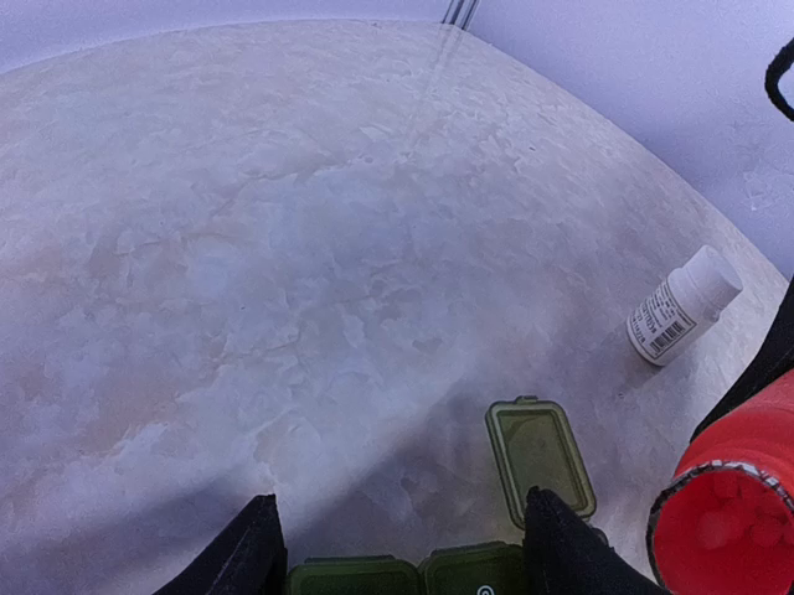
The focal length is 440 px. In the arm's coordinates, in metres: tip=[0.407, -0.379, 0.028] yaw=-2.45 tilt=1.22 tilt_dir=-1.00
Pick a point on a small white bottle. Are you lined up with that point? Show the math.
Small white bottle: pixel (685, 306)
Going straight down, the gripper lands at: (380, 532)
Offset right in the picture ~ 0.131 m
Offset up in the picture ~ 0.085 m
Picture right, in the arm's axes = (cos(yaw), sin(yaw)) = (cos(-2.45), sin(-2.45)) = (-0.770, -0.638)
Picture up, in the arm's axes = (-sin(yaw), cos(yaw)) = (0.638, -0.770)
Move = offset right * picture right + offset up * picture up = 0.131 * (-0.770, -0.638) + 0.085 * (0.638, -0.770) = (-0.047, -0.149) m
Target = tip + move = (0.407, -0.379) + (-0.047, -0.149) = (0.360, -0.528) m
Distance to move = sqrt((-0.047)**2 + (-0.149)**2) = 0.156 m
Lined up (within 0.02 m)? 0.156 >= 0.02, so no
